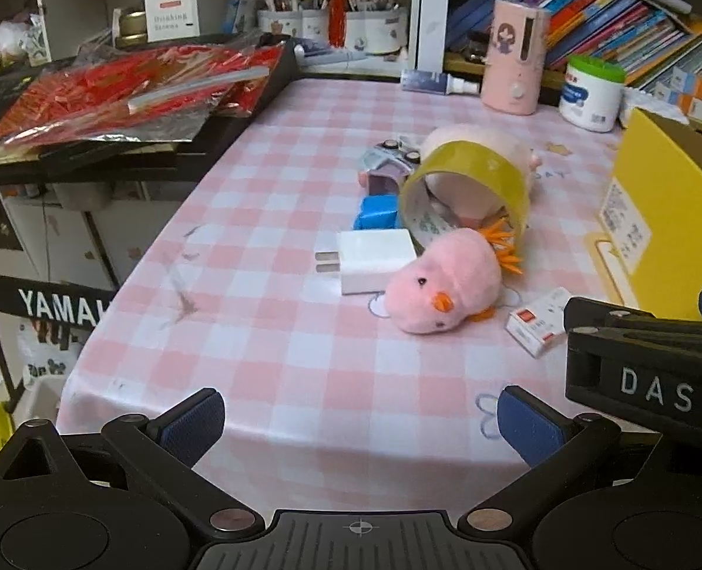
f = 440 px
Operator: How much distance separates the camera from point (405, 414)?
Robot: 22.8 cm from the camera.
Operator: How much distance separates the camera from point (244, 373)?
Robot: 24.5 cm from the camera.
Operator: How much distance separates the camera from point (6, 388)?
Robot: 103.4 cm from the camera.
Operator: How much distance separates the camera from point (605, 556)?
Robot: 4.6 cm from the camera.
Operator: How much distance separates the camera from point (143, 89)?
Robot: 48.8 cm from the camera.
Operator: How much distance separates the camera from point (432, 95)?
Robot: 60.0 cm from the camera.
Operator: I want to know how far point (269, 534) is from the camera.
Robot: I'd estimate 5.7 cm.
